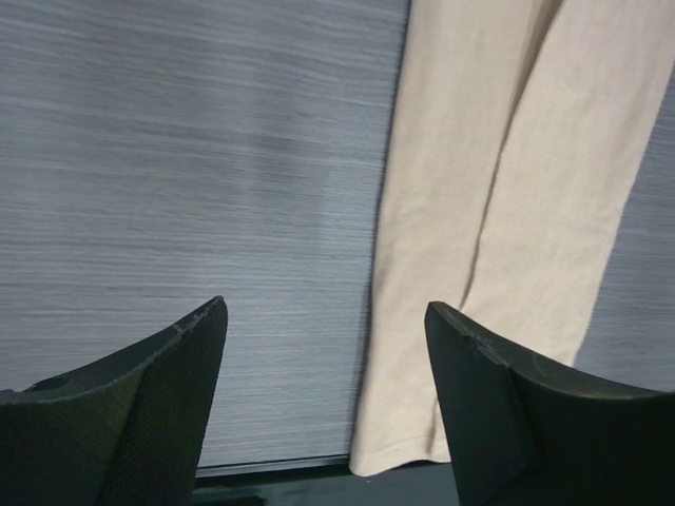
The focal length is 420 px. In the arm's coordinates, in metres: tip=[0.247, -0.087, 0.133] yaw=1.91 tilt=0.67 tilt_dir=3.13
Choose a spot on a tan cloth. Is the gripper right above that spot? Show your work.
Tan cloth: pixel (500, 211)
Where the gripper would land: (281, 239)
Offset right in the picture ≈ 0.158 m
Offset up in the picture ≈ 0.012 m
Picture right, in the arm's axes = (cos(yaw), sin(yaw)) = (cos(1.91), sin(1.91)) = (-0.333, 0.943)
Picture up, in the arm's axes = (-sin(yaw), cos(yaw)) = (-0.943, -0.333)
Move = offset right × picture right + offset up × picture up = 0.158 × (-0.333, 0.943) + 0.012 × (-0.943, -0.333) = (-0.064, 0.145) m
New position = tip + move = (0.247, -0.087) + (-0.064, 0.145) = (0.183, 0.058) m
Distance to move = √((-0.064)² + 0.145²) = 0.158 m
Lined up (within 0.02 m)? 0.158 ≥ 0.02, so no
